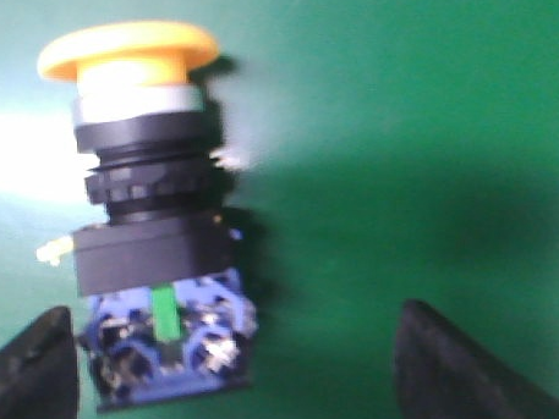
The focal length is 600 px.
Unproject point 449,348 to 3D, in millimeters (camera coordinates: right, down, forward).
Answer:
(25, 20, 92)

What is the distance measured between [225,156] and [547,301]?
92mm

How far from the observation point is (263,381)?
0.535 ft

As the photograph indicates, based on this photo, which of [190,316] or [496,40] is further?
[496,40]

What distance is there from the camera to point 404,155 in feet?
0.53

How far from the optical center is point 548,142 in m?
0.16

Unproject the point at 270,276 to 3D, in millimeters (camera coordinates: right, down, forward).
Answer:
(-2, 18, 163)

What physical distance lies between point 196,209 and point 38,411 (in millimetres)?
55

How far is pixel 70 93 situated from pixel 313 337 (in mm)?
93

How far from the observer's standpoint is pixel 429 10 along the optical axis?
162mm

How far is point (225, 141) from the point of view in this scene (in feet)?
0.53

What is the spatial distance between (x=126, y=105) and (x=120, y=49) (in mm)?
11

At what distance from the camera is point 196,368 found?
0.401 feet

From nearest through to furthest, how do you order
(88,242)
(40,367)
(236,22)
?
1. (40,367)
2. (88,242)
3. (236,22)

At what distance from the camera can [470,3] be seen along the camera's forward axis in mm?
162

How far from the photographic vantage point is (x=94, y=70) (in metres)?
0.12

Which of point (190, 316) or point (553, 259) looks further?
point (553, 259)

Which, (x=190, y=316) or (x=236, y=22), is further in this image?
(x=236, y=22)

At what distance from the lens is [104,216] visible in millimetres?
162

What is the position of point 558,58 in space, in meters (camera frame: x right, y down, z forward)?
(0.073, -0.040, 0.163)

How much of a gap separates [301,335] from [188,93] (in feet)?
0.24

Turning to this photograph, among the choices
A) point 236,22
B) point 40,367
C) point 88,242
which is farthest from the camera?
point 236,22

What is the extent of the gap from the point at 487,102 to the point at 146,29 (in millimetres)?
92
